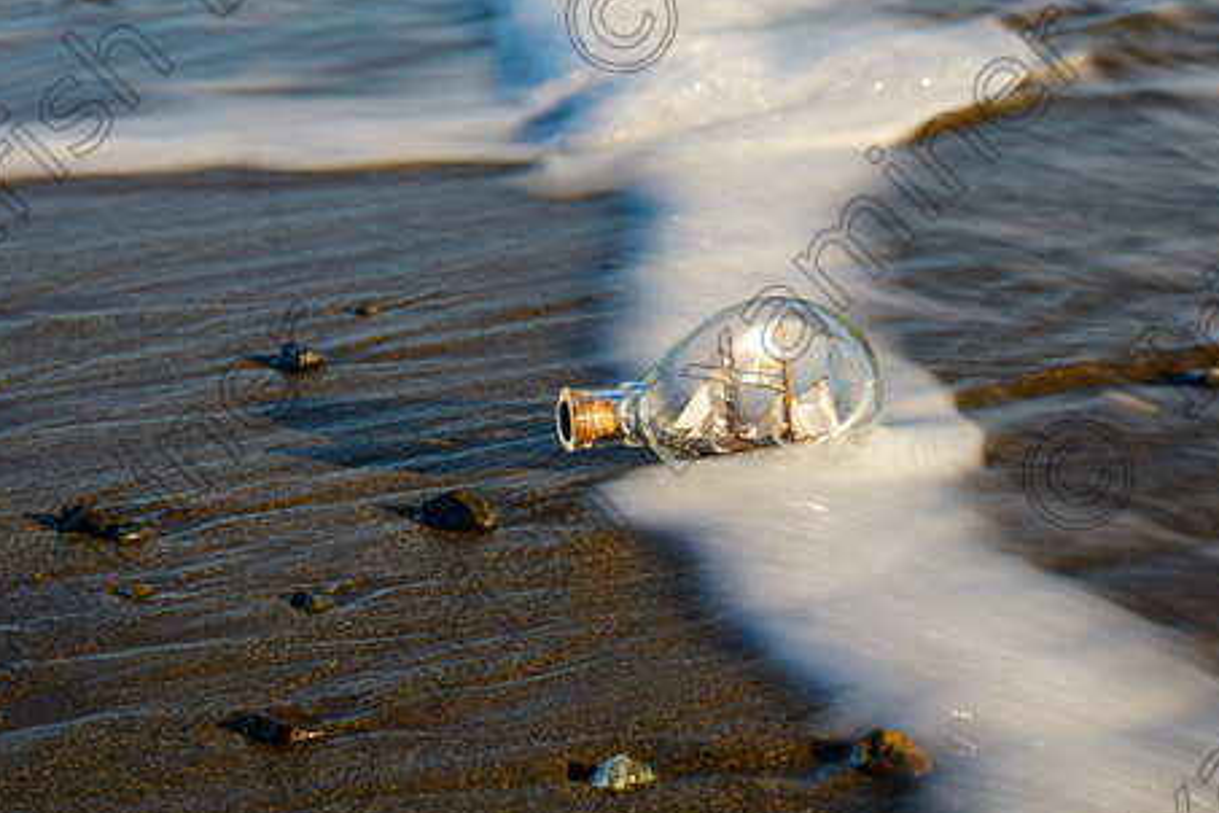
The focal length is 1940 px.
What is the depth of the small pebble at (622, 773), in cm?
243.4
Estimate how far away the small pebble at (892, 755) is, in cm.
247.3
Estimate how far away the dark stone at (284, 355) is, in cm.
355.3
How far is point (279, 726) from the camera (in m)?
2.529
